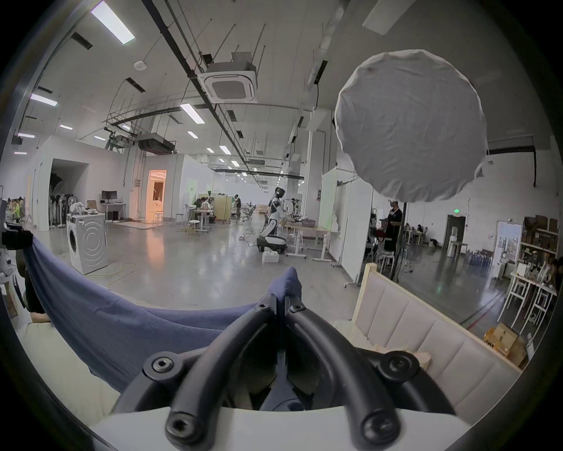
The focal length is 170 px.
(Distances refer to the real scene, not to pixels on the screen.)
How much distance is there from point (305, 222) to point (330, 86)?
362.2 cm

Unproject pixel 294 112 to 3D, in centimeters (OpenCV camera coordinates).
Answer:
(47.3, -409.5, 513.6)

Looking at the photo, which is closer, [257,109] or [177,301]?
[177,301]

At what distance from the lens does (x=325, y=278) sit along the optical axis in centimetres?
272.4

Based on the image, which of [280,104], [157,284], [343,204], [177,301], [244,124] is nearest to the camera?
[177,301]

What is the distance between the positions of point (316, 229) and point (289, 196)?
11.858 ft

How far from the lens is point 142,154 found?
5.083 meters

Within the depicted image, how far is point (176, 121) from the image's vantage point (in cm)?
503.2

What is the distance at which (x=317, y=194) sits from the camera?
551.7cm

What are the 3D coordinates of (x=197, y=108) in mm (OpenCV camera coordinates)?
(-2239, -3123, 3337)

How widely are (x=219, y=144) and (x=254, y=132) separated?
5.312 feet

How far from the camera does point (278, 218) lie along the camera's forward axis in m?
3.942

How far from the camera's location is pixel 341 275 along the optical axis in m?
2.867

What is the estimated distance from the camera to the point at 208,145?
6627 millimetres

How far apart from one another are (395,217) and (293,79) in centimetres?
450.8

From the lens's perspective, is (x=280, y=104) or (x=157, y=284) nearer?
(x=157, y=284)

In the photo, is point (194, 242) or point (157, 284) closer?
point (157, 284)

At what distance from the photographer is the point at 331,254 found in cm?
402.2

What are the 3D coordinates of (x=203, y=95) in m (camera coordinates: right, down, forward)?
(-1.803, -2.999, 2.778)

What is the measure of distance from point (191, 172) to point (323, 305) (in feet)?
23.139

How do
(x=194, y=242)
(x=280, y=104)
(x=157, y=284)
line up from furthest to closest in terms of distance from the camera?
(x=280, y=104) → (x=194, y=242) → (x=157, y=284)

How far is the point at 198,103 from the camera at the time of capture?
3378 millimetres

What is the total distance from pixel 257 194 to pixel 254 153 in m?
2.064
